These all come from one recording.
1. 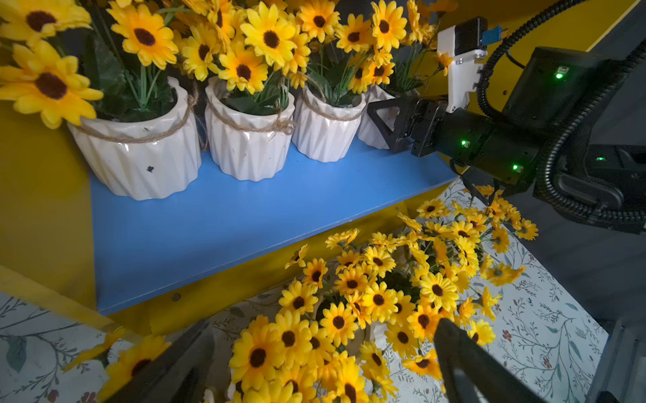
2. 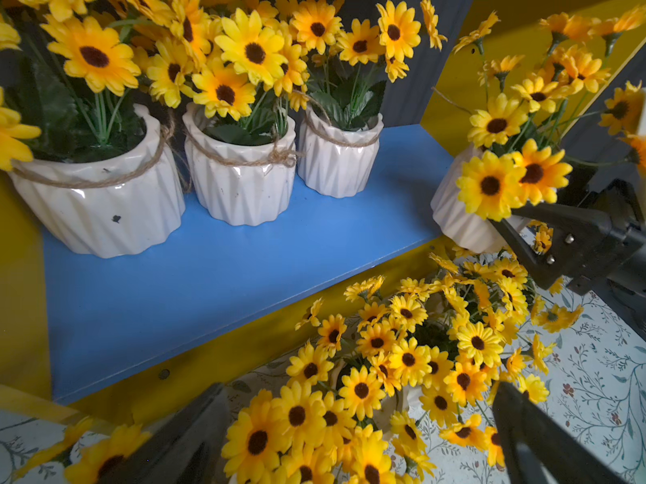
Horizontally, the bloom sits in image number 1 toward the left.
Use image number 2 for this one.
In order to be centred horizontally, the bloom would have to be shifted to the left.
